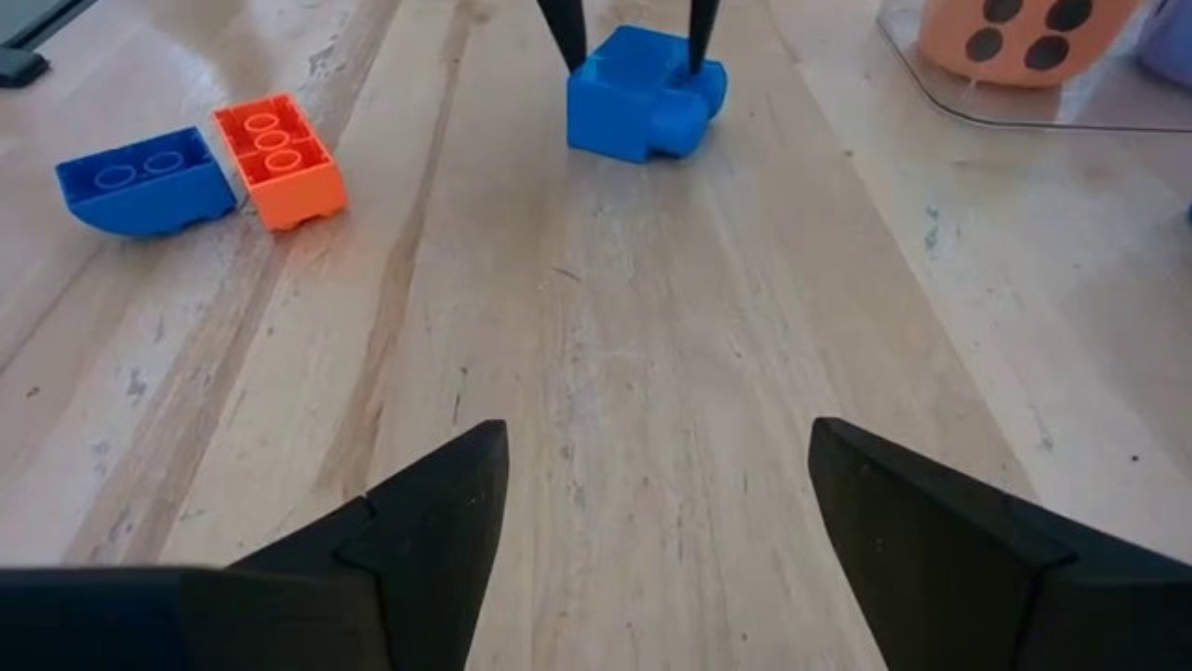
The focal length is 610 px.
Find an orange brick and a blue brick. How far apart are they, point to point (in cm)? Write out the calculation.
Orange brick: pixel (287, 166), depth ≈ 22.2 cm
Blue brick: pixel (146, 187), depth ≈ 21.2 cm
Gap across the image ≈ 4.6 cm
Depth gap = 22.2 − 21.2 = 1.0 cm
Straight-line distance = √(gap across the image² + depth gap²) = √(4.6² + 1.0²) = 4.7 cm
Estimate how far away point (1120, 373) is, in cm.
19.8
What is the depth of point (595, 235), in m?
0.237
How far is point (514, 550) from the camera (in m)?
0.154
